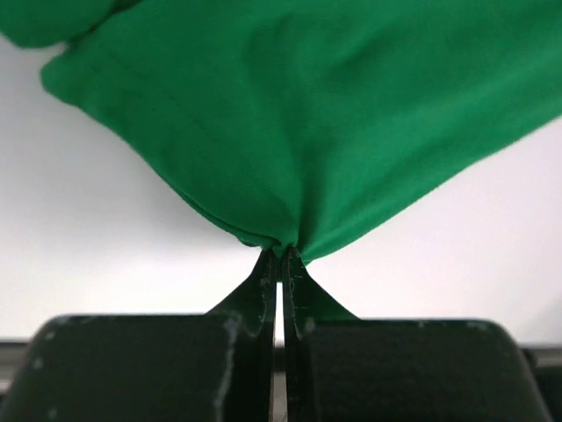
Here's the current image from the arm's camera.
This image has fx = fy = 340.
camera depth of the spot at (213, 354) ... 0.032 meters
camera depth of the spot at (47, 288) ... 0.145 meters
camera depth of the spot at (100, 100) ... 0.102 meters
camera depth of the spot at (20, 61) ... 0.091 meters
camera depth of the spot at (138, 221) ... 0.134 meters
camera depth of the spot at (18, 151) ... 0.106 meters
